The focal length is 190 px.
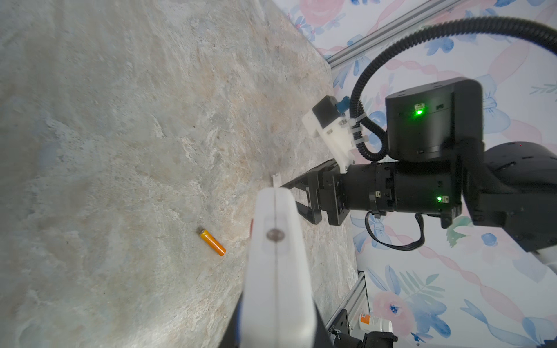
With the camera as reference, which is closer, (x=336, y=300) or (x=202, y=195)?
(x=202, y=195)

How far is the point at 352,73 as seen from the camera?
2.313 feet

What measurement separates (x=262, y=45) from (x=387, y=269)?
714 mm

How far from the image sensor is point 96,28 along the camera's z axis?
190 millimetres

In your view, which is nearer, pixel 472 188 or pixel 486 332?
pixel 472 188

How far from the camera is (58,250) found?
0.503ft

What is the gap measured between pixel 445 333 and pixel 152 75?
2.919 ft

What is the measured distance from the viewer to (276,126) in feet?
1.307

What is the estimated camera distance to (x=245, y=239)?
0.984 feet

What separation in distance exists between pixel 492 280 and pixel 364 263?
0.310 meters

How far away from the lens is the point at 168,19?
24.9 cm

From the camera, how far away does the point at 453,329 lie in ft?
1.794

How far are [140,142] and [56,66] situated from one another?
8.0 cm

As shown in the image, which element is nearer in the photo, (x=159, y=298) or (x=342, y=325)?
(x=159, y=298)

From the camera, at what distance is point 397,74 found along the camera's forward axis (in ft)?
2.043

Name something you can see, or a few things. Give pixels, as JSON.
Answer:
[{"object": "black ribbed cable hose", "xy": [470, 25]}]

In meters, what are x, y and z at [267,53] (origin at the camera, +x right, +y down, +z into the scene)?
(-0.013, -0.245, 0.409)

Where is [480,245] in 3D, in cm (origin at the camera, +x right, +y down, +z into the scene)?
(53.9, 16.4, 50.7)
